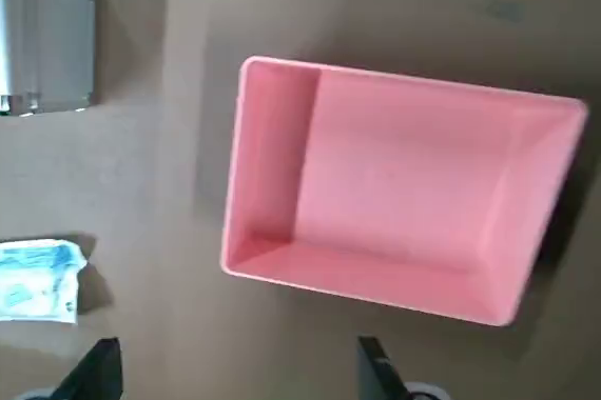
Which way is the pink box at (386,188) from the hand, and how far along each of the hand's axes? Roughly is fine. Spell it out.
Answer: Right by sixteen centimetres, up by three centimetres and forward by thirty-six centimetres
